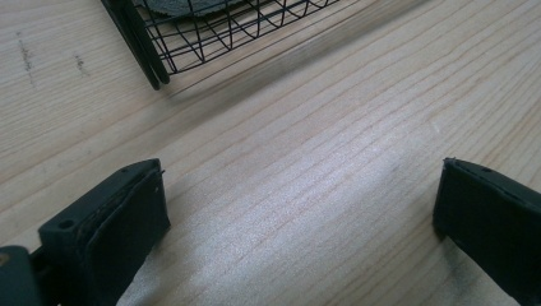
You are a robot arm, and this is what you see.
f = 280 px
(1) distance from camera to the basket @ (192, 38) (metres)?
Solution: 0.139 metres.
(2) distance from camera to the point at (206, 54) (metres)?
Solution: 0.134 metres.
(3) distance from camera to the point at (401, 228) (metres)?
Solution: 0.097 metres.
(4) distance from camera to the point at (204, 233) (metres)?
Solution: 0.097 metres.
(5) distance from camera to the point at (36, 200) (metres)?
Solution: 0.102 metres.
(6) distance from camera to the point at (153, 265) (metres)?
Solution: 0.092 metres.
